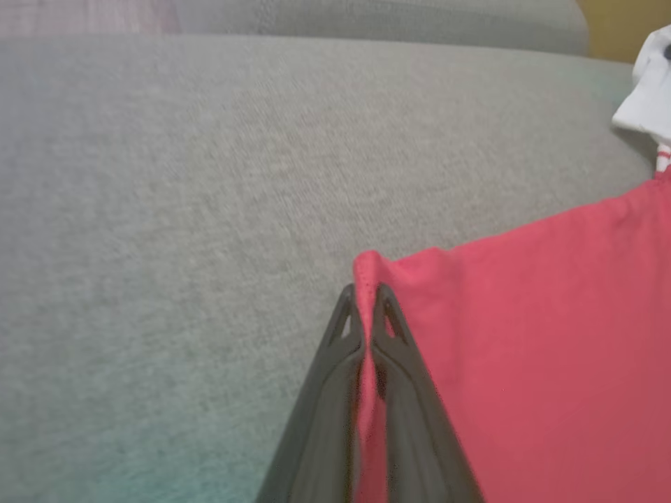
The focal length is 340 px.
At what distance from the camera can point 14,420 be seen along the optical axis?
0.274ft

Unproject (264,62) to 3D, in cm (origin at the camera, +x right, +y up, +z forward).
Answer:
(-3.6, 9.6, 18.0)

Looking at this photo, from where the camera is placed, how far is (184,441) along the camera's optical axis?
8.8cm

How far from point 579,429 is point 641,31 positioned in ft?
2.236

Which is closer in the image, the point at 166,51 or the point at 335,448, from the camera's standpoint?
the point at 335,448

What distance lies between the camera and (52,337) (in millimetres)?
94

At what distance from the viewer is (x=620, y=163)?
19.9 cm

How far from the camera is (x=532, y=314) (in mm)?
126

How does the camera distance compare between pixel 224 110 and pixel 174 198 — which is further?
pixel 224 110

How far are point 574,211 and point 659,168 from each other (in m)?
0.109

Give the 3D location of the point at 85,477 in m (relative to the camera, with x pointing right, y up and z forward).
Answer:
(-0.059, -0.054, 0.080)

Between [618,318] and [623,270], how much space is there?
2.9 cm

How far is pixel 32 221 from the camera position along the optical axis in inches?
4.35

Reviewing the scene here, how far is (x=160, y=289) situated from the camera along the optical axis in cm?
10.6

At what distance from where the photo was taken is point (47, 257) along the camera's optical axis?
4.15 inches

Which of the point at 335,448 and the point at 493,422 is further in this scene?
the point at 493,422

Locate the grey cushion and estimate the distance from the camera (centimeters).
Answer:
(128, 209), 11.8 centimeters

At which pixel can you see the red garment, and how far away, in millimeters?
[581,294], 134 millimeters

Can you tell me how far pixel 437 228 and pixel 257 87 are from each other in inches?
4.23
